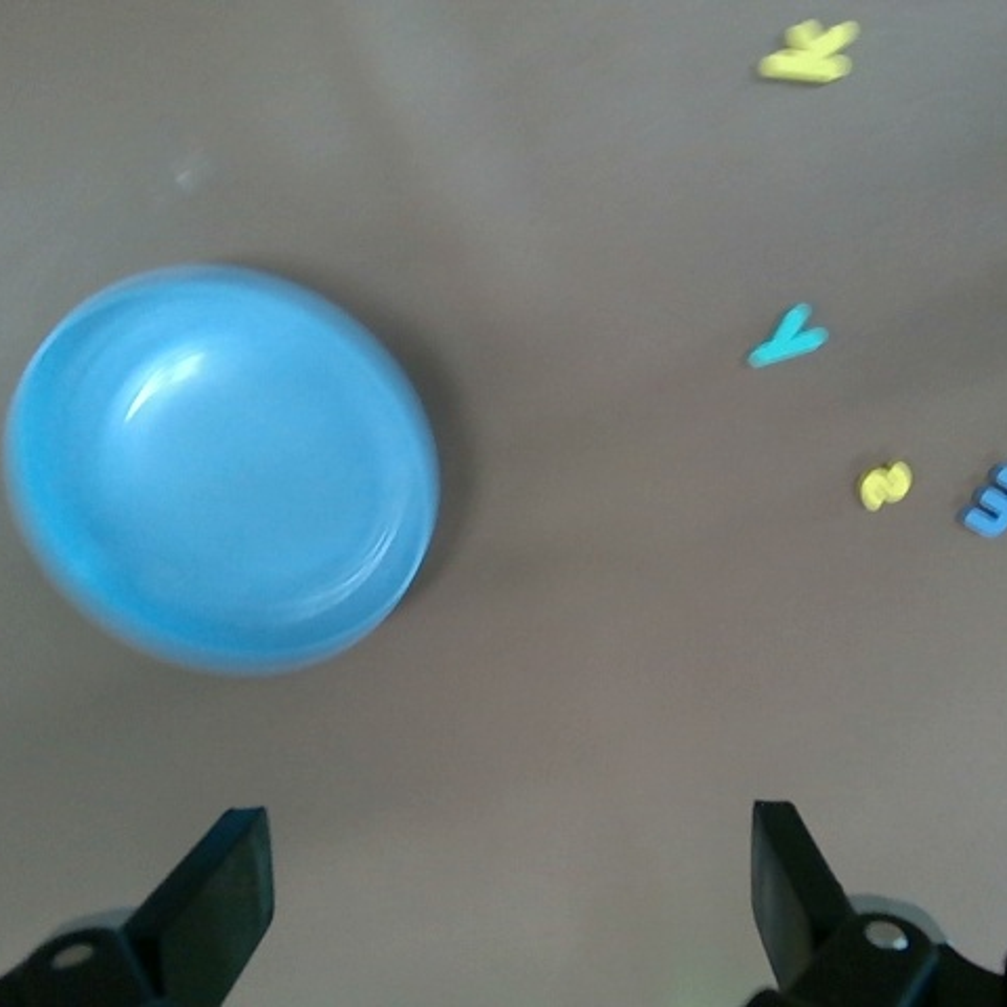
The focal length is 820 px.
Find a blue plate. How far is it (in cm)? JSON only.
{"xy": [221, 473], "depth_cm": 40.3}
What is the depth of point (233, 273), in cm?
37.3
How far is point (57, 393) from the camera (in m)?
0.374
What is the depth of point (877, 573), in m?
0.447
